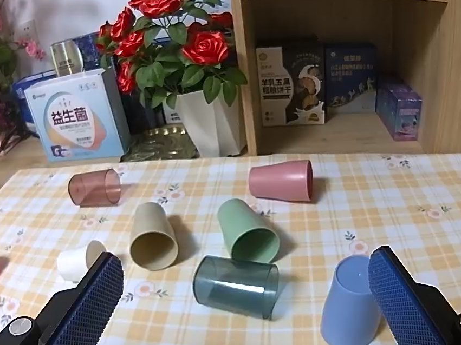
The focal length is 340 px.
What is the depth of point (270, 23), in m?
0.889
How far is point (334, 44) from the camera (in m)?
0.869
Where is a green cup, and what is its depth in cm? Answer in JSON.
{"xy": [249, 223], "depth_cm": 44.5}
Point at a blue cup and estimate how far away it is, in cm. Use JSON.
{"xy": [351, 313], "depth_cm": 30.1}
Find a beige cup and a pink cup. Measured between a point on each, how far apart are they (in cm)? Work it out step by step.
Beige cup: at (162, 257), depth ~ 49.2 cm
Pink cup: at (289, 181), depth ~ 55.2 cm
Difference in the image plane ~ 23.1 cm
Depth difference = 55.2 - 49.2 = 6.0 cm
Distance = sqrt(difference in the image plane**2 + depth difference**2) = sqrt(23.1**2 + 6.0**2) = 23.9 cm
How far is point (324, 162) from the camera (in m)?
0.687
